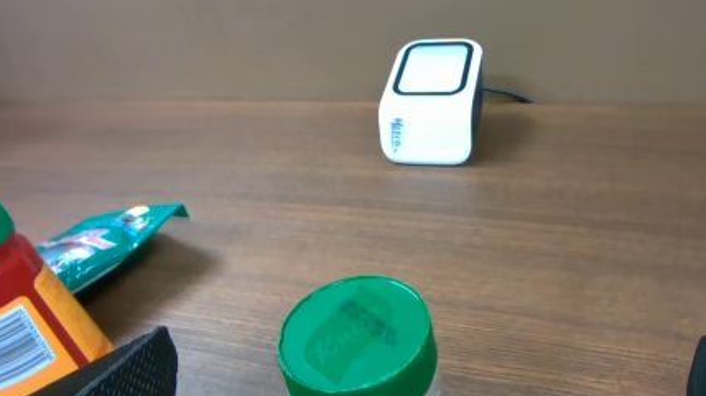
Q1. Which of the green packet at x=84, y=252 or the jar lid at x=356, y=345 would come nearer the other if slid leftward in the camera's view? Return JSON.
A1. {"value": "the jar lid"}

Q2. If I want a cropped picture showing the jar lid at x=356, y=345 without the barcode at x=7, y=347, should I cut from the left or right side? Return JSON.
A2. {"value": "left"}

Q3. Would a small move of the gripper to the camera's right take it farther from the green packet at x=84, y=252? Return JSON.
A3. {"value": "yes"}

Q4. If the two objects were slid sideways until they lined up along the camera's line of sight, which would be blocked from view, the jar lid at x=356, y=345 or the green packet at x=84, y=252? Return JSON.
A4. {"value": "the green packet"}

